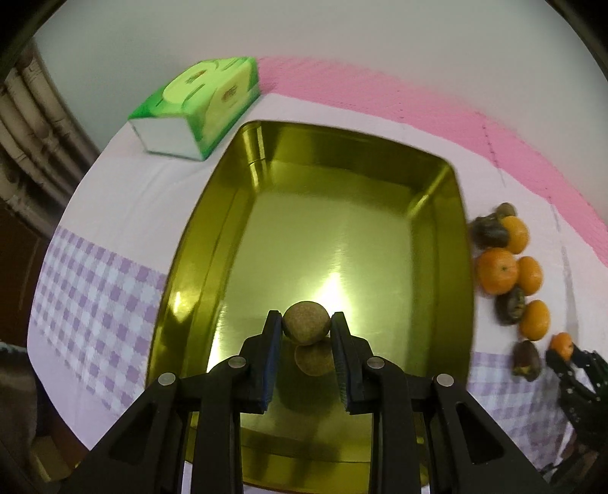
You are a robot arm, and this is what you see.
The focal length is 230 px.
What's the range from the camera to the bare gold tin @ column 213, row 243? Reply in plain English.
Answer:
The z-distance from the camera to the bare gold tin @ column 213, row 243 is 16.1 cm.
please estimate depth for the spot at column 409, row 272
Reply in plain English.
Answer:
The distance between the camera and the spot at column 409, row 272 comes out to 17.0 cm.
Q: distance between the bare gold tin @ column 213, row 243 and the brown fruit @ column 306, row 323? Reply in plain English.
Answer:
Straight-line distance, the bare gold tin @ column 213, row 243 to the brown fruit @ column 306, row 323: 9.3 cm.
distance from camera to the brown fruit @ column 306, row 323? Reply in plain English.
Answer:
The brown fruit @ column 306, row 323 appears at a camera distance of 11.5 cm.
Which of these two is further from the camera: the spot at column 260, row 203, the spot at column 275, row 92? Reply in plain English.
Answer:
Of the spot at column 260, row 203 and the spot at column 275, row 92, the more remote from the camera is the spot at column 275, row 92.
Figure out whether the spot at column 208, row 440 or the spot at column 356, row 151 is nearer the camera. Reply in plain English.
Answer:
Between the spot at column 208, row 440 and the spot at column 356, row 151, the nearer to the camera turns out to be the spot at column 208, row 440.
Measure how far the spot at column 275, row 92 and the spot at column 325, row 233 are from each other. Reply in plain English.
Answer:
The distance of the spot at column 275, row 92 from the spot at column 325, row 233 is about 22.0 cm.
depth from camera for the spot at column 397, row 265
Reply in plain English.
Answer:
Along the camera's viewing axis, the spot at column 397, row 265 is 17.2 cm out.
